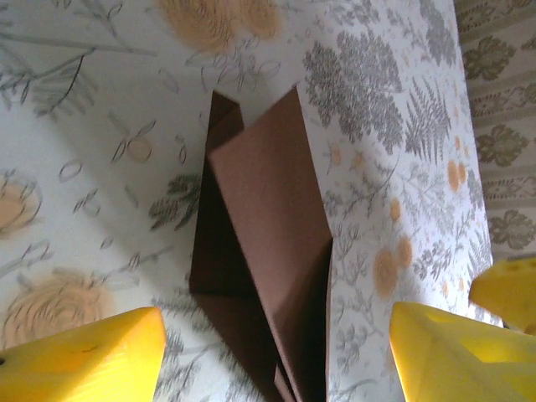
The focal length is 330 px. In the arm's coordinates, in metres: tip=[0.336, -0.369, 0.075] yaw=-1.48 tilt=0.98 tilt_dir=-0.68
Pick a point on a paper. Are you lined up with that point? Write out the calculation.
Paper: pixel (268, 360)
Where the gripper would land if lowered straight down: (178, 304)
Offset right in the picture ≈ 0.052 m
Offset up in the picture ≈ -0.032 m
Picture right, in the arm's axes = (cos(yaw), sin(yaw)) = (cos(-1.48), sin(-1.48)) = (0.091, -0.996)
Picture up, in the arm's axes = (-sin(yaw), cos(yaw)) = (0.996, 0.091)
Move = offset right × picture right + offset up × picture up = 0.052 × (0.091, -0.996) + (-0.032) × (0.996, 0.091) = (-0.027, -0.055) m
New position = tip + move = (0.336, -0.369) + (-0.027, -0.055) = (0.309, -0.424) m
Length of the move = √((-0.027)² + (-0.055)²) = 0.061 m
Lined up (within 0.02 m)? 0.061 ≥ 0.02, so no
